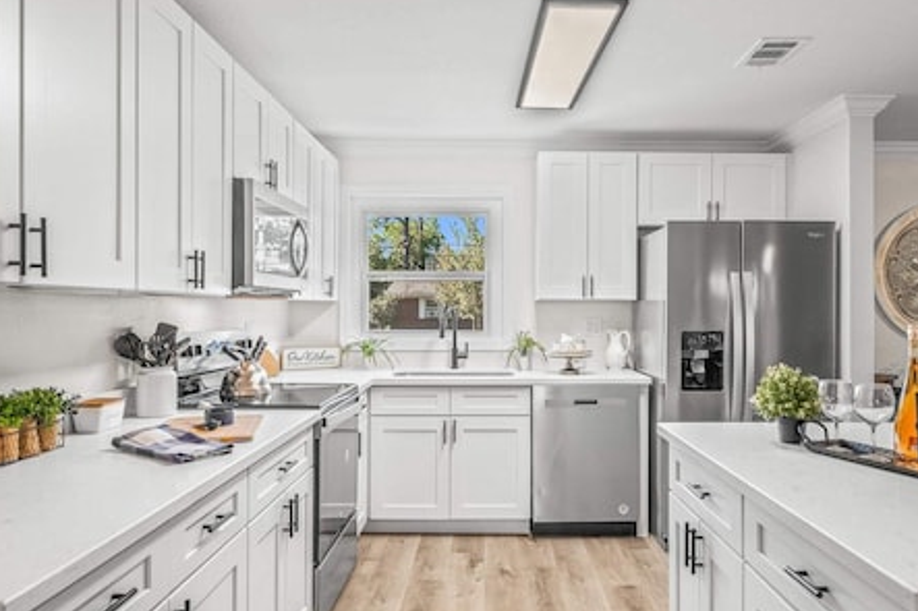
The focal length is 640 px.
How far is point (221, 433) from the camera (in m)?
2.010
